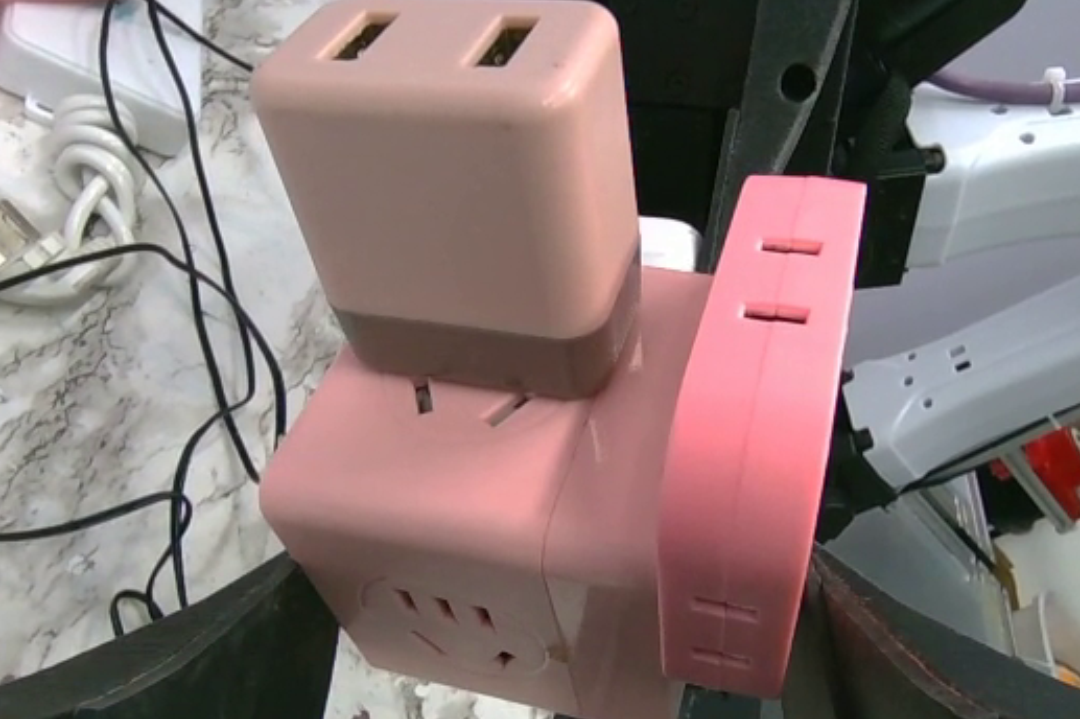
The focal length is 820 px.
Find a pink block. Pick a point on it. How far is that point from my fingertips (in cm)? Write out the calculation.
Where the fingertips would meet: pixel (560, 557), depth: about 14.9 cm
Pink block: pixel (750, 437), depth: about 8.9 cm
Ahead = object depth - fingertip depth = 8.9 - 14.9 = -6.0 cm
Right of the fingertips: about 2.3 cm
Down from the fingertips: about -2.1 cm
Total distance = sqrt(ahead^2 + right^2 + down^2) = sqrt((-6.0)^2 + 2.3^2 + (-2.1)^2) = 6.8 cm
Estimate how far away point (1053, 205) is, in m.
0.330
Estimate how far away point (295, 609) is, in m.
0.123
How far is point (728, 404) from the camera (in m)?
0.091
